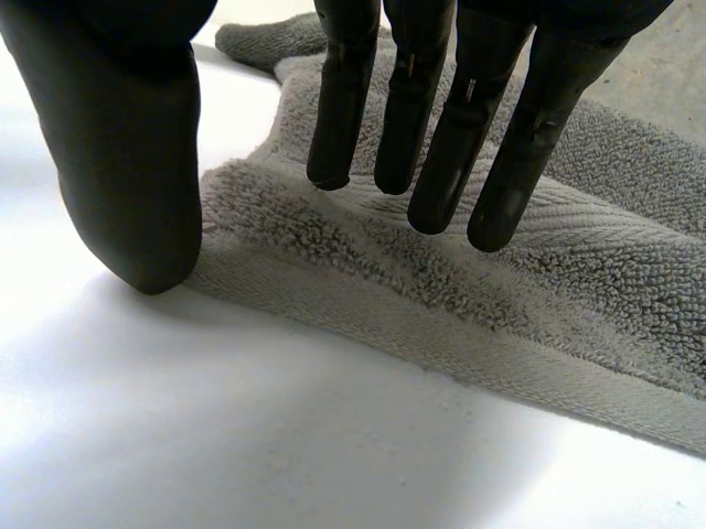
Give an estimate of the distance between point (652, 27) and point (665, 90). Use mm. A rough figure will do.
I get 95 millimetres.

Is it point (257, 52) or point (652, 27) that's farther from the camera?
It's point (652, 27).

Where along the depth axis is point (624, 55), counting from the camera, in mm? A rough figure will do.
The camera is 641 millimetres from point (624, 55).

I need to know if point (645, 45) is closer than 1000 millimetres to the camera. (Y/N)
Y

Say whether point (628, 65) is located less than 300 millimetres from the camera that shot this. (Y/N)
N

depth of point (665, 90)
Use mm. A rough figure will do.
Depth: 604 millimetres.

Work out how far point (664, 84) is from the camera's viewpoint. Use mm. A rough figure will do.
It's roughly 605 millimetres from the lens.

how far is point (664, 84) from point (257, 52) in real life
Use mm. A rough figure will do.
roughly 576 millimetres

